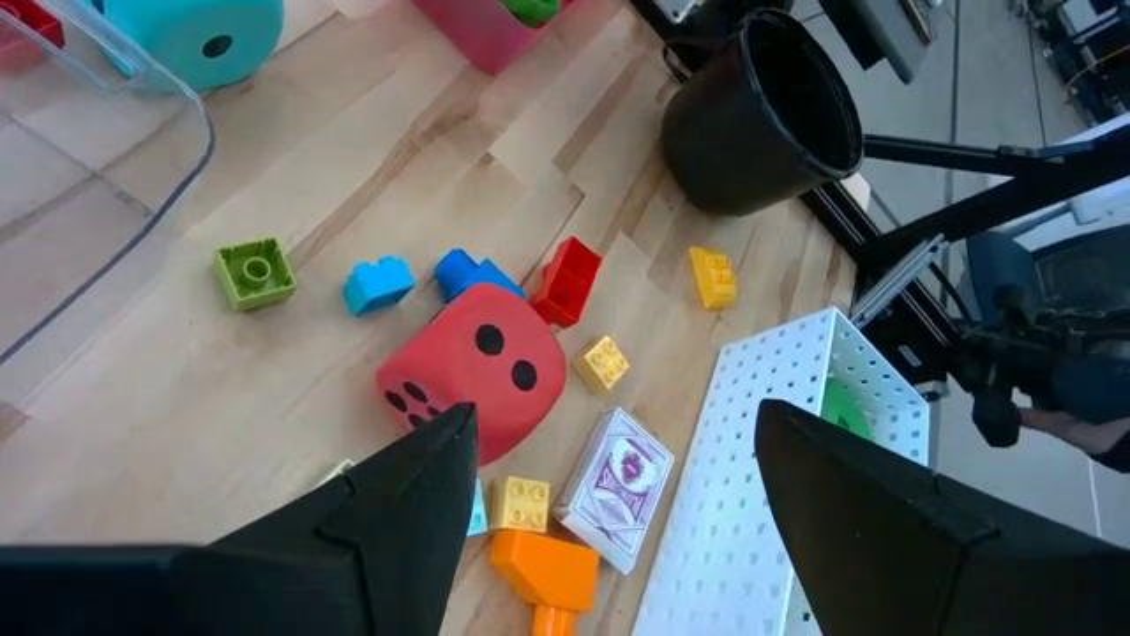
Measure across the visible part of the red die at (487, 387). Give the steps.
Real size ≈ 7.9 cm
Edge pixels: (429, 323), (528, 433)
Apparent size = √((528 − 429)² + (433 − 323)²) = 148 px
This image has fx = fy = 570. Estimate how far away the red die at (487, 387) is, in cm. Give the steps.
Depth = focal length × real size ÷ apparent size = 570 × 7.9 ÷ 148 = 30.4 cm
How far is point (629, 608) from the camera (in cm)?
40.3
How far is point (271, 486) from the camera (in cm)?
30.1
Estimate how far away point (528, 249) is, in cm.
45.2
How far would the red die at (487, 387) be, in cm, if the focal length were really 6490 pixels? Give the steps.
Depth = focal length × real size ÷ apparent size = 6490 × 7.9 ÷ 148 = 346.4 cm
